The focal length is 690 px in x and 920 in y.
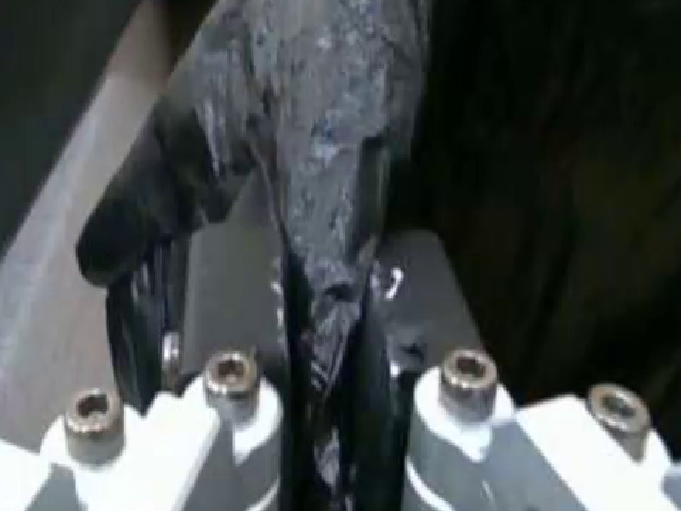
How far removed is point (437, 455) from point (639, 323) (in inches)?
6.66

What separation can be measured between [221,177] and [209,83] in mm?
15

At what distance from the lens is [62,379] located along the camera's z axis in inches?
16.78

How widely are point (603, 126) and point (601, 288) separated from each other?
1.64 inches

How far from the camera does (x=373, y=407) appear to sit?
0.100 metres

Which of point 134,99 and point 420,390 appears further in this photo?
point 134,99

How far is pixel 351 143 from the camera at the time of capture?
0.368 ft

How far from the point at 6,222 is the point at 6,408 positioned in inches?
3.77

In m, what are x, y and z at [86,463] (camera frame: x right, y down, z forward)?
(-0.031, 0.019, 0.081)

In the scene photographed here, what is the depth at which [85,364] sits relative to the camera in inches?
17.86

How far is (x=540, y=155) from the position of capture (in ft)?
0.680

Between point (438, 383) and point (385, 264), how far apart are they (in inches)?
0.86

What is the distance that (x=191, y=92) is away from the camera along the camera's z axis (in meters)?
0.148

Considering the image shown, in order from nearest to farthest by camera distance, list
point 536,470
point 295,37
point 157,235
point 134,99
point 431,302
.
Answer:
point 536,470, point 431,302, point 295,37, point 157,235, point 134,99

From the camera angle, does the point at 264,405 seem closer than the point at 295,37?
Yes

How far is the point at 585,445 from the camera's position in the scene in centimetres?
8.1

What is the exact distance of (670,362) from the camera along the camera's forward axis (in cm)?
24.1

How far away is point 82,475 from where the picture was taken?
8.1 cm

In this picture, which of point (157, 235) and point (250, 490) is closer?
point (250, 490)

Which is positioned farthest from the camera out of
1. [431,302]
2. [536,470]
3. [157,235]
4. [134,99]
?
[134,99]

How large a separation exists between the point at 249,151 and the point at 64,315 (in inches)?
13.64

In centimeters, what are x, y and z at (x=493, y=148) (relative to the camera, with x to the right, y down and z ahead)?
(4.1, -2.2, 19.7)

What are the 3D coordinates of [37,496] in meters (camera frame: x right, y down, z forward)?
(-0.033, 0.020, 0.073)
